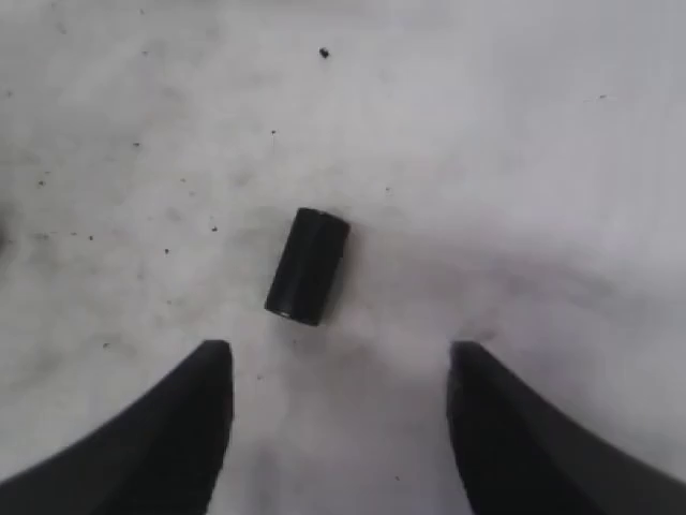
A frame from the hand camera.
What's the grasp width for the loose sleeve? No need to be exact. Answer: 2 cm
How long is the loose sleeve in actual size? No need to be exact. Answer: 3 cm
